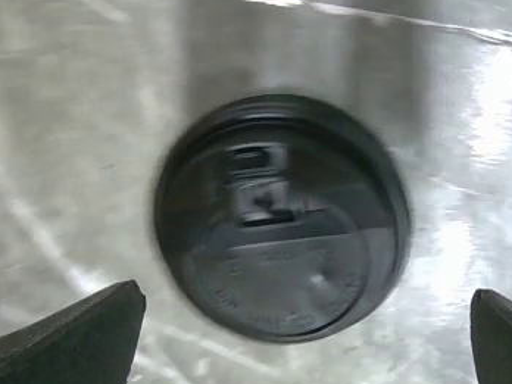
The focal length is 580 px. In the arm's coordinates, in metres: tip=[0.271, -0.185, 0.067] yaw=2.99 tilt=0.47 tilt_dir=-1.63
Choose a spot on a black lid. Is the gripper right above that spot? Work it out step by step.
Black lid: pixel (284, 217)
Spot straight below the gripper: (316, 230)
Offset right in the image ≈ -0.011 m
Offset up in the image ≈ 0.004 m
Image right, in the arm's axes = (cos(yaw), sin(yaw)) = (cos(2.99), sin(2.99)) = (-0.989, 0.151)
Image up, in the arm's axes = (-sin(yaw), cos(yaw)) = (-0.151, -0.989)
Move = offset right * image right + offset up * image up = -0.011 * (-0.989, 0.151) + 0.004 * (-0.151, -0.989) = (0.010, -0.006) m
Target = tip + move = (0.271, -0.185) + (0.010, -0.006) = (0.281, -0.191) m
Length of the move = sqrt(0.010^2 + (-0.006)^2) = 0.012 m
Lined up (within 0.02 m)? 0.012 < 0.02, so yes
